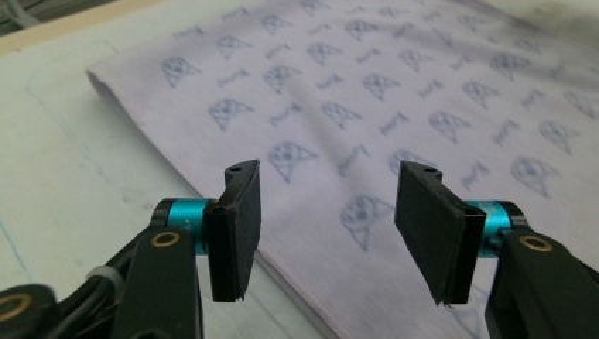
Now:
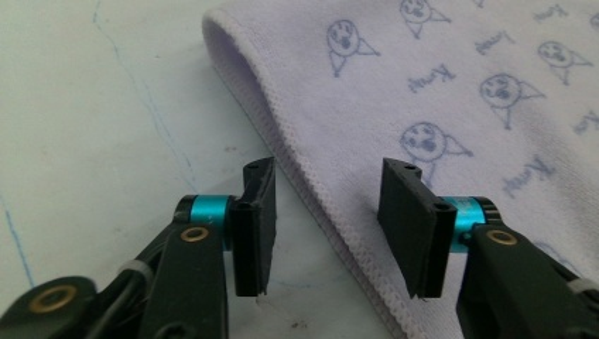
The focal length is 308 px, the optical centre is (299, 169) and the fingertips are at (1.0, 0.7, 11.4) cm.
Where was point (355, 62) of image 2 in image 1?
[186, 79]
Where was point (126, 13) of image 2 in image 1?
[47, 82]
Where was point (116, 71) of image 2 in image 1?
[41, 113]
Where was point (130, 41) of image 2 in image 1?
[50, 96]
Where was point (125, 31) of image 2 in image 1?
[46, 92]
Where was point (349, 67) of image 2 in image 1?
[181, 82]
